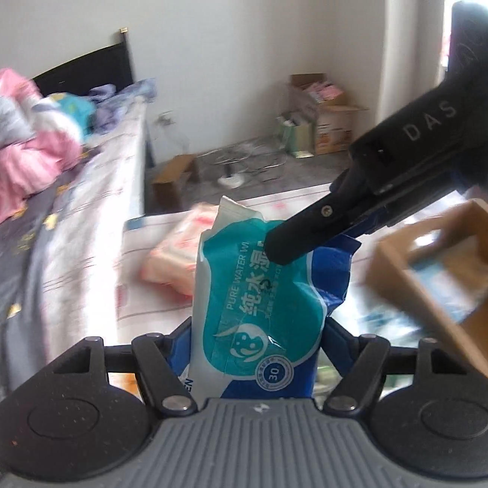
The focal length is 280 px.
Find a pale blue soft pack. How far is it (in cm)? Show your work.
Pixel: (260, 314)
Endpoints: (194, 295), (320, 335)
Apparent span = √((320 - 194)² + (335 - 295)²) = 132 px
True span ≈ 6.2 cm
Distance = focal length · true span / apparent span = 280 · 6.2 / 132 = 13.2 cm
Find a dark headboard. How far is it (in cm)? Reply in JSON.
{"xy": [108, 65], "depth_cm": 117.9}
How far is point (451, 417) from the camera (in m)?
0.046
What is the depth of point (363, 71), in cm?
135.7
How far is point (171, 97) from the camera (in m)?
1.533
